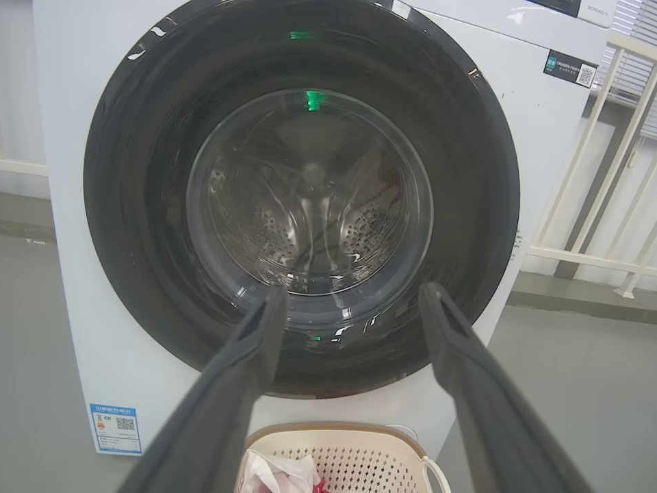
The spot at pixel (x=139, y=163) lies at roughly 0.349 metres from the camera.
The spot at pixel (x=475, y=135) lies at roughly 0.333 metres from the camera.
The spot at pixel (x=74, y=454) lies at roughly 0.561 metres from the camera.
